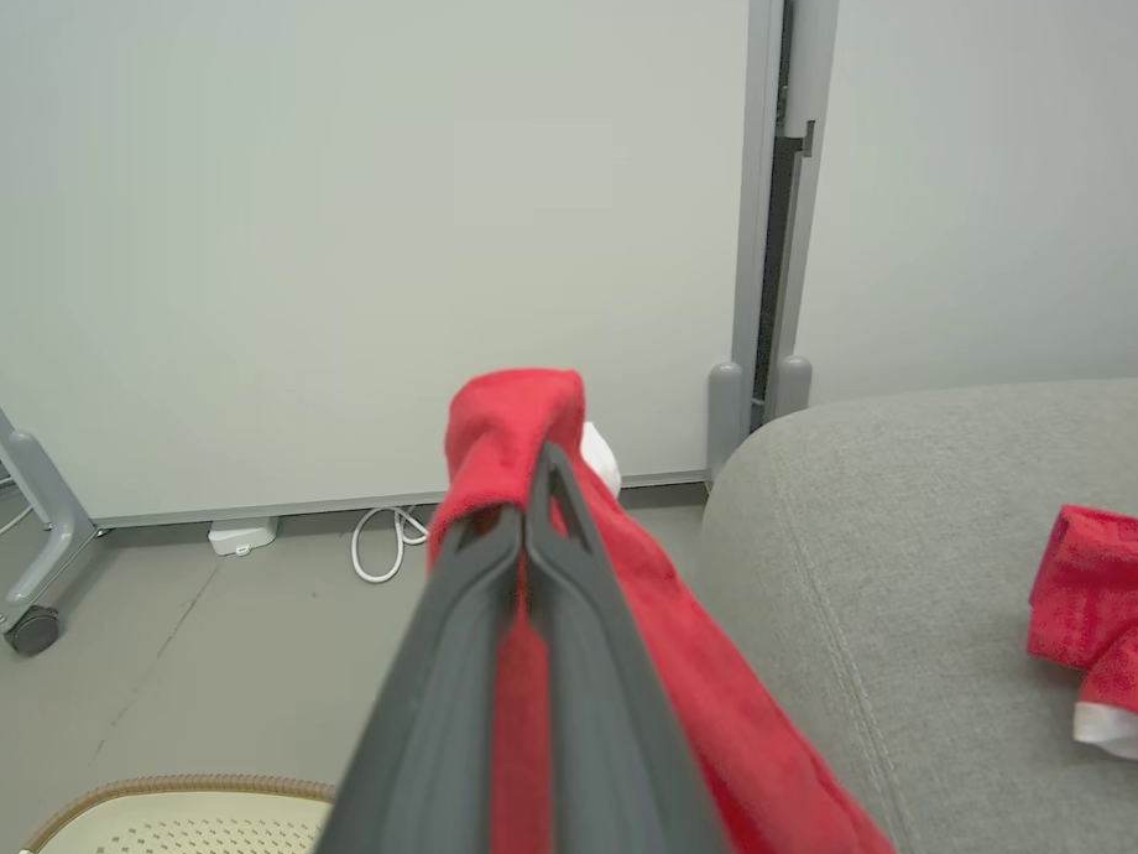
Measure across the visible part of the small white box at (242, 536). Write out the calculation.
Real span ≈ 9.9 cm
Opposite edges: (209, 539), (276, 534)
Span in the image = √((276 − 209)² + (539 − 534)²) = 67 px
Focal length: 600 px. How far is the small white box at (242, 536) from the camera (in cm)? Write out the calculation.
Distance = focal length × real span ÷ span in the image = 600 × 9.9 ÷ 67 = 88.7 cm
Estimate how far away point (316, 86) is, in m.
0.574
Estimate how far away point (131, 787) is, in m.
0.459
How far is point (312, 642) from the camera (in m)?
0.762
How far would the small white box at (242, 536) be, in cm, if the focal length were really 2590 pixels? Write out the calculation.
Distance = focal length × real span ÷ span in the image = 2590 × 9.9 ÷ 67 = 382.7 cm
